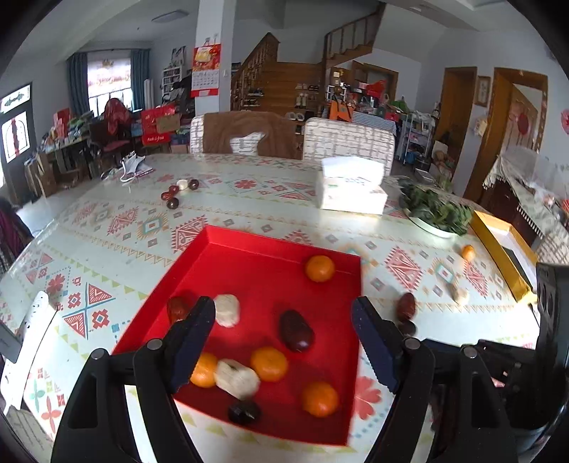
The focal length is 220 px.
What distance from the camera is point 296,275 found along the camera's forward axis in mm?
297

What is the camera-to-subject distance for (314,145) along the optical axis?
2.802 feet

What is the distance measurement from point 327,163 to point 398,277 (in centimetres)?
25.9

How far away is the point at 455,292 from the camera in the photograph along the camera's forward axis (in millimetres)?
267

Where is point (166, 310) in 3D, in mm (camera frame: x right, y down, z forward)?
(-136, 82, 220)

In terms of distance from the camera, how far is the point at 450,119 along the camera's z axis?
2498mm

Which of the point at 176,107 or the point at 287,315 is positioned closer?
the point at 287,315

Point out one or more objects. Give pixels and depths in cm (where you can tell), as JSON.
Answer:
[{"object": "tissue box", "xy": [350, 186], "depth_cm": 41.4}, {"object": "yellow box", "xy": [500, 252]}, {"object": "red tray", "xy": [248, 245], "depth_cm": 32.0}]

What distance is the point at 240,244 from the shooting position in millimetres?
323

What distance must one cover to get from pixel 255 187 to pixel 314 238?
218 mm

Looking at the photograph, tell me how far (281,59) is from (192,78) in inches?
123.33

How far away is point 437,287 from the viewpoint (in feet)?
0.953

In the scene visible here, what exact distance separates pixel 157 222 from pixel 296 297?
30.4 cm

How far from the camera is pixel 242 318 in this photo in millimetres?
241

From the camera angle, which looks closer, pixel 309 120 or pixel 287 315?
pixel 287 315

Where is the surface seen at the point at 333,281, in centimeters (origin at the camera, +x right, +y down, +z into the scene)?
(6.8, 5.7, 29.3)

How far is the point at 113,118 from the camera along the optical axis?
211.7 centimetres

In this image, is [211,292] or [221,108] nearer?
[211,292]
